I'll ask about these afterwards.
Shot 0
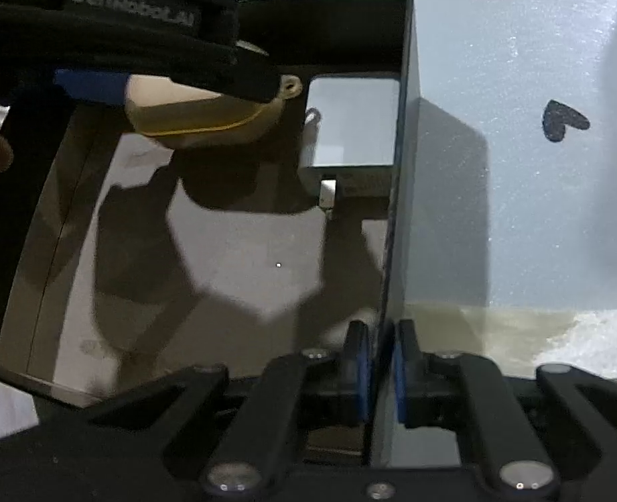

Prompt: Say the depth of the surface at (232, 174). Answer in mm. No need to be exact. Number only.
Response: 241

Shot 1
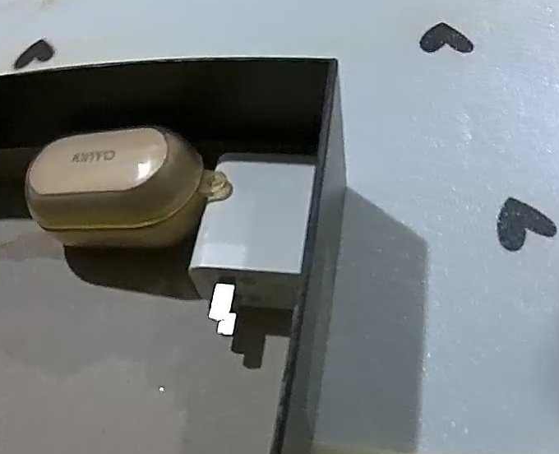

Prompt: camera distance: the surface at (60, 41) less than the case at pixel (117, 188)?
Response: No

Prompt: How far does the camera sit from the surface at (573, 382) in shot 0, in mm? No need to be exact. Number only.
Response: 80

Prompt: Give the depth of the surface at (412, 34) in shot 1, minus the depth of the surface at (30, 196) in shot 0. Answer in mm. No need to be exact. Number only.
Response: 65

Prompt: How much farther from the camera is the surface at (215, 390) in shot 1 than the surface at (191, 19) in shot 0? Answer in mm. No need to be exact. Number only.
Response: 84

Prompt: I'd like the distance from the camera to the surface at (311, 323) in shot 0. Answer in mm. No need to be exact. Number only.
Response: 206

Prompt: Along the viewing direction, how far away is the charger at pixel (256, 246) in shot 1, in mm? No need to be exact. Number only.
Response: 203

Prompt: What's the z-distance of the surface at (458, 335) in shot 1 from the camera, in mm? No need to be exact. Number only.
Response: 206

